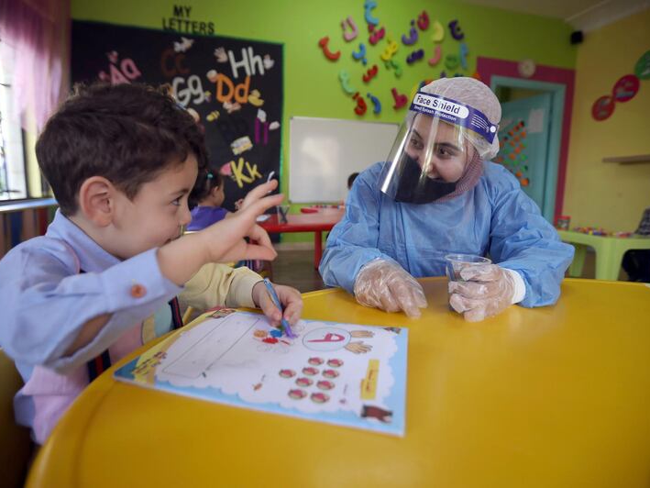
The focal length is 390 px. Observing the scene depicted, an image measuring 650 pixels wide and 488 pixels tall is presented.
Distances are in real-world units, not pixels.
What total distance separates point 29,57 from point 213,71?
1500 millimetres

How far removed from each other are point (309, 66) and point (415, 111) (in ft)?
12.0

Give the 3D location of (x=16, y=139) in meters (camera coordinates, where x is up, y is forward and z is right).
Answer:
(0.87, 3.37, -2.58)

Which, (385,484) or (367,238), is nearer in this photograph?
(385,484)

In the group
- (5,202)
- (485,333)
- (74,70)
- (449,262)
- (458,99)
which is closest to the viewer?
(485,333)

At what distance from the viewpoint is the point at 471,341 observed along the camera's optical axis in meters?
0.62

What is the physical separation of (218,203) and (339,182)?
82.7 inches

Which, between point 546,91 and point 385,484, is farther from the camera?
point 546,91

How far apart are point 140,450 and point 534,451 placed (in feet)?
1.22

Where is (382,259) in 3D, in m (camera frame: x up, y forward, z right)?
(-0.04, 0.91, 0.14)

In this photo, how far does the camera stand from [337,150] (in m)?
4.47

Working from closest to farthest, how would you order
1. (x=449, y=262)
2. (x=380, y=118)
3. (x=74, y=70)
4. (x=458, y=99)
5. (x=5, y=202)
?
(x=449, y=262) → (x=458, y=99) → (x=5, y=202) → (x=74, y=70) → (x=380, y=118)

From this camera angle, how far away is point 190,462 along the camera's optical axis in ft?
1.15

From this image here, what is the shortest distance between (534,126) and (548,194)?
956 mm

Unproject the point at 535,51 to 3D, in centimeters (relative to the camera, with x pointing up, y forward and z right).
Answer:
(243, 488, 268)

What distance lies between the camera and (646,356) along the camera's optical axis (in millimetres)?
580

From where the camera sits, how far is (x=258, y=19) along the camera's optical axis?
4.09m

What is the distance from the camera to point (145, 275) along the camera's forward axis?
1.45ft

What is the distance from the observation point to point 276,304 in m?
0.70

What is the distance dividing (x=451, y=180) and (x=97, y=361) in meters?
0.87

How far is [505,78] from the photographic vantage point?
15.7 feet

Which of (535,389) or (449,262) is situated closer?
(535,389)

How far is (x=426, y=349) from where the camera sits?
583 millimetres
